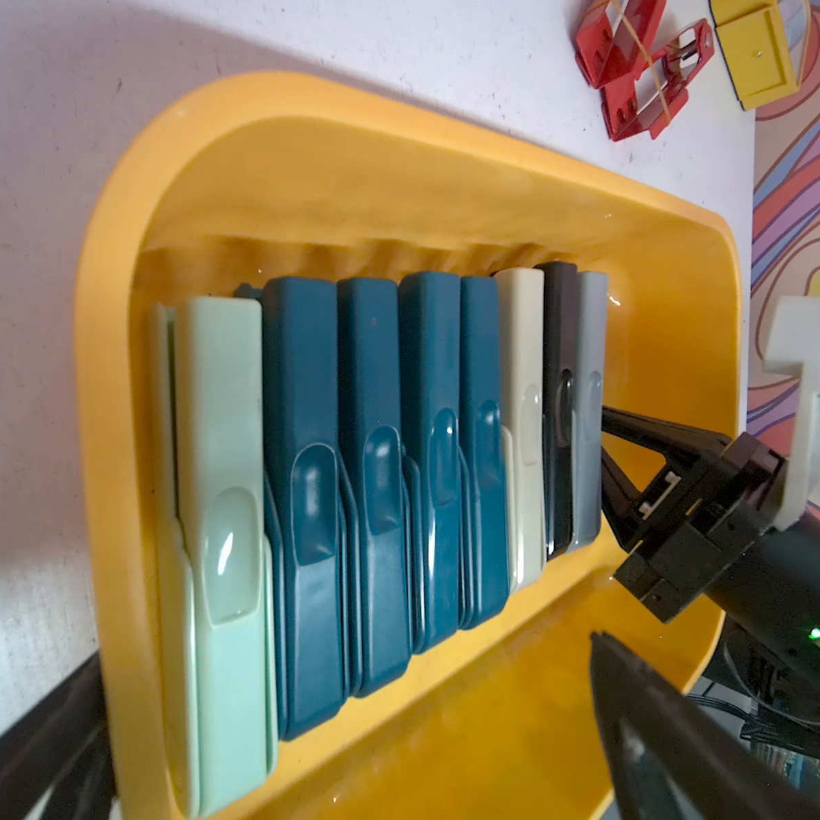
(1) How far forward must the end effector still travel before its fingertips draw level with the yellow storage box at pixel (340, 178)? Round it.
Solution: around 7 centimeters
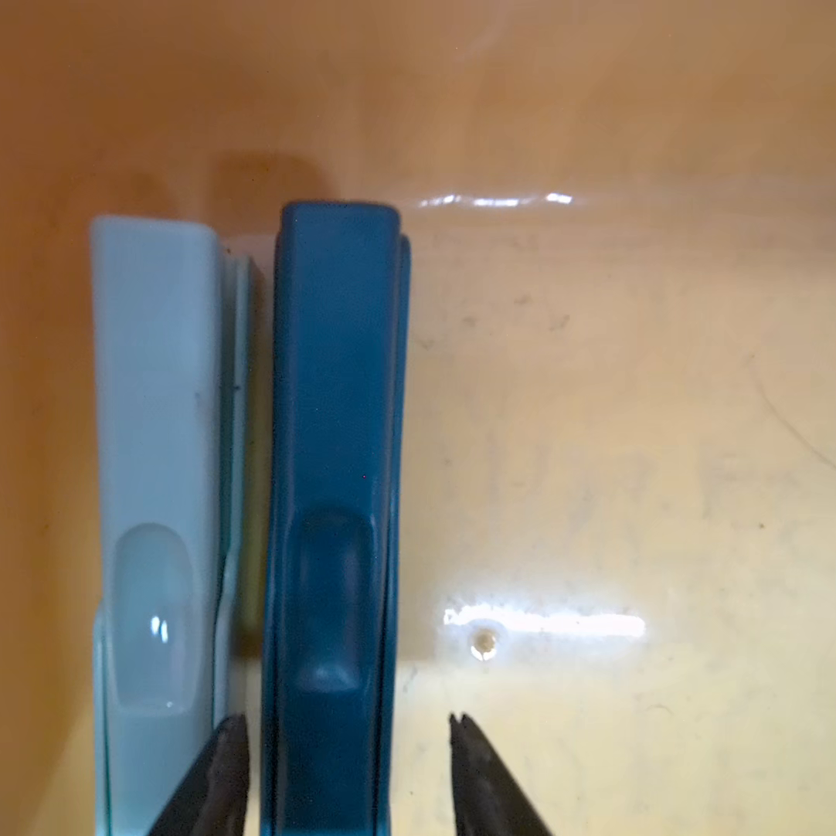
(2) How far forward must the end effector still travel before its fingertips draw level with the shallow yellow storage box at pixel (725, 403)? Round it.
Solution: around 5 centimeters
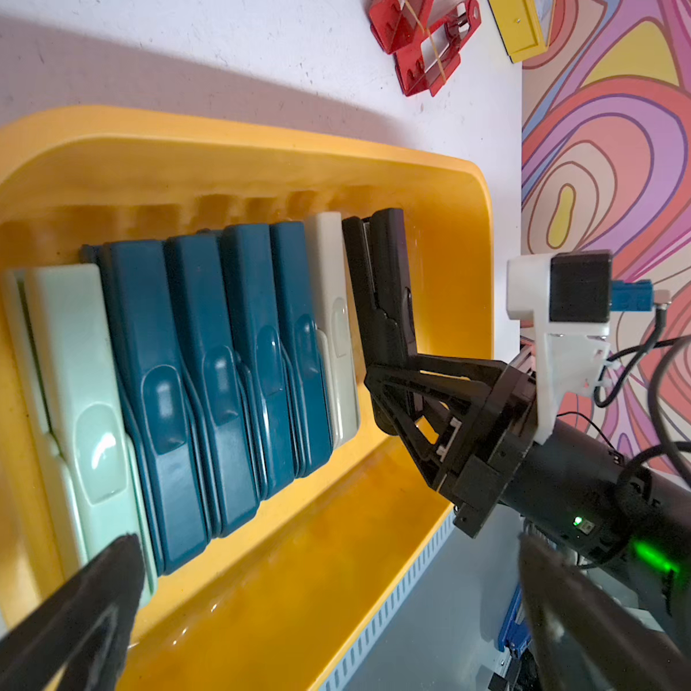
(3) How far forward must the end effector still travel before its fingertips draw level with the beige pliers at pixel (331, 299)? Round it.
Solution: around 15 centimeters
